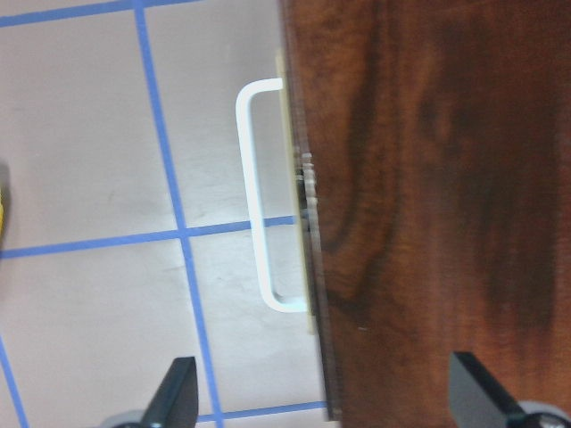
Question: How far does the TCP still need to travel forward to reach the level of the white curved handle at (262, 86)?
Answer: 259 millimeters

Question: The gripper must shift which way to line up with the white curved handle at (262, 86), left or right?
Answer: left

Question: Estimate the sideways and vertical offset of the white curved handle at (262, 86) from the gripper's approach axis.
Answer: left: 39 millimeters, then up: 154 millimeters

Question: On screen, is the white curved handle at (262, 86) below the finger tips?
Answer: no

